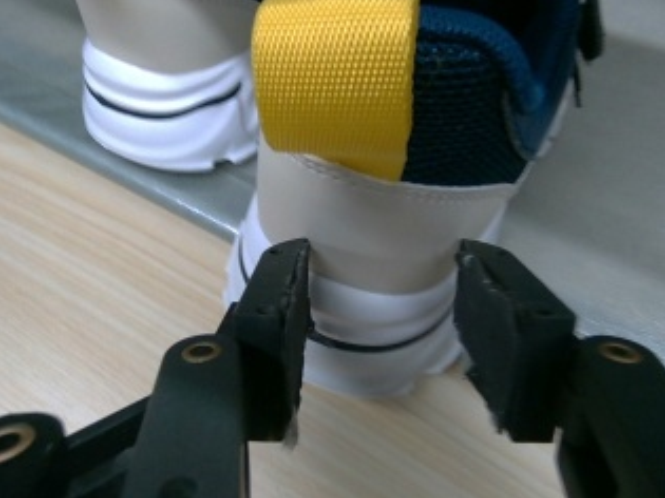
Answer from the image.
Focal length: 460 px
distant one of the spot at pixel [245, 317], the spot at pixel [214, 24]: The spot at pixel [214, 24]
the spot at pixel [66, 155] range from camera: 200 mm
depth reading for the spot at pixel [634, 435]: 53 mm
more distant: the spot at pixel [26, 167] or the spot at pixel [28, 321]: The spot at pixel [26, 167]
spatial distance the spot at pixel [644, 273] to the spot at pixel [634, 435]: 138 mm
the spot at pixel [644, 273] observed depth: 165 mm
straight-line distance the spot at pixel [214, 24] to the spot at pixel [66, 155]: 93 mm
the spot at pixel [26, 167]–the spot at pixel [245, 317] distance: 182 mm
